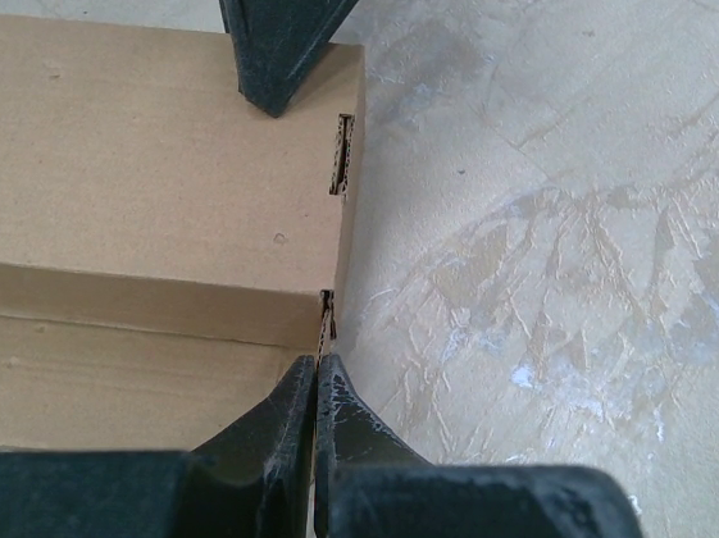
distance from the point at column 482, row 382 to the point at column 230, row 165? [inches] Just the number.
4.5
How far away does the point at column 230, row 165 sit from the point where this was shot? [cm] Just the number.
14.9
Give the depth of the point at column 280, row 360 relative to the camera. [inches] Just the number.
6.7
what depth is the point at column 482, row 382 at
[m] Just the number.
0.179
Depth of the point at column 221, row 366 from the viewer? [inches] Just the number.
6.6
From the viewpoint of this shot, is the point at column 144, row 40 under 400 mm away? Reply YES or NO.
YES
